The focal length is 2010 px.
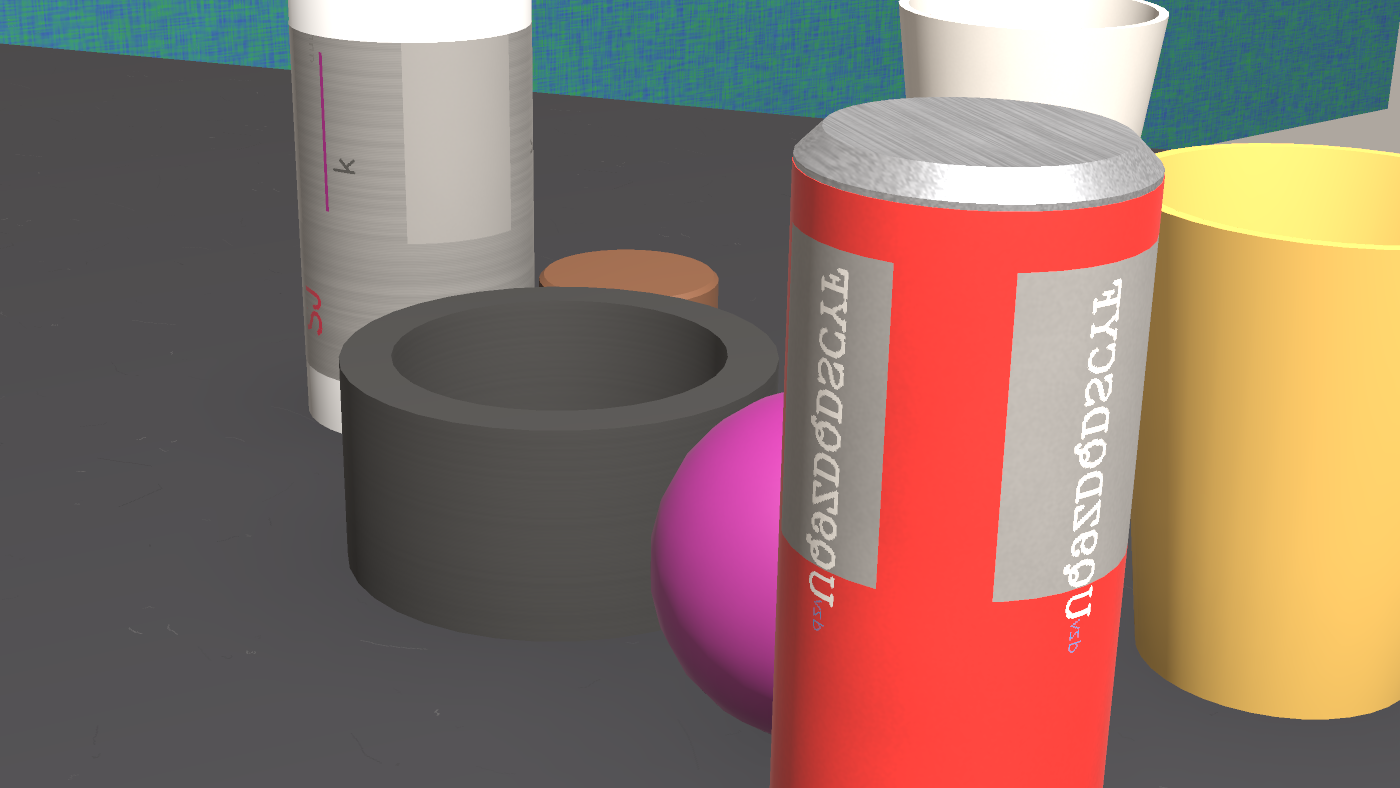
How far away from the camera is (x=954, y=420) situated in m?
0.276

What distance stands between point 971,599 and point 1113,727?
126mm

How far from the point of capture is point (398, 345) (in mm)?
462

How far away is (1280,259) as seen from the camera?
0.361 meters

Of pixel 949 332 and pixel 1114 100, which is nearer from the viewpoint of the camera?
pixel 949 332

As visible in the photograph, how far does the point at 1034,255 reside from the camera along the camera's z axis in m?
0.268

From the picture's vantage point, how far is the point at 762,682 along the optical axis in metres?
0.361

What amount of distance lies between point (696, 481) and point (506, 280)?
174 millimetres

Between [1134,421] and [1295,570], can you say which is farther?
[1295,570]

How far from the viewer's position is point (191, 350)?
0.598 m

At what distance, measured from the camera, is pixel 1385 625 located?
39.4cm

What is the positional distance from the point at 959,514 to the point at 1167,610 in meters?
0.144

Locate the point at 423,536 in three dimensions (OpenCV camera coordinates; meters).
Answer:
(-0.059, 0.030, 0.427)

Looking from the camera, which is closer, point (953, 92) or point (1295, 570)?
point (1295, 570)

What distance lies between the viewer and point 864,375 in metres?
0.279

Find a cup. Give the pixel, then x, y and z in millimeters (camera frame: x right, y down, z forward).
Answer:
(1273,432), at (107, 7, 376)

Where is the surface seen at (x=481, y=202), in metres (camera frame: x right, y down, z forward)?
(-0.056, -0.049, 0.516)

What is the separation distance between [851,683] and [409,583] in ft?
0.530
